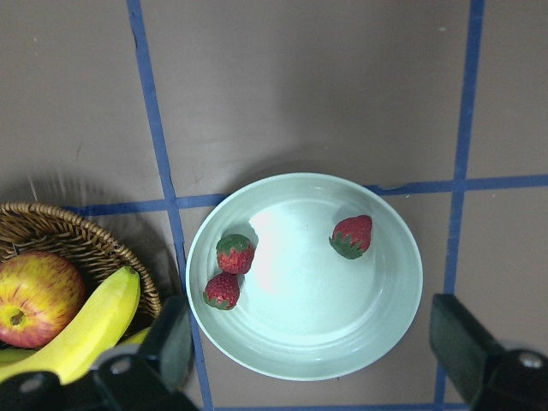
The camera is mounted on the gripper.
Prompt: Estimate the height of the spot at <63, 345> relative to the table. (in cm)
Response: 8.2cm

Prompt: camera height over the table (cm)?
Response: 31.3cm

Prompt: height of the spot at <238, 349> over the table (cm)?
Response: 2.2cm

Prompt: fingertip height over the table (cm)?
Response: 17.8cm

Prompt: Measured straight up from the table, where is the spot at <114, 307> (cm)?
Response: 6.8cm

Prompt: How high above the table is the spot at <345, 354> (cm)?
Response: 1.6cm

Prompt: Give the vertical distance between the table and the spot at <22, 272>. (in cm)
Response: 6.1cm

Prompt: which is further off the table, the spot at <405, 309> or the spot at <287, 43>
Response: The spot at <405, 309>

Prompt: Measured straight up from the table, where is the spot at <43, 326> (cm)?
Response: 7.2cm

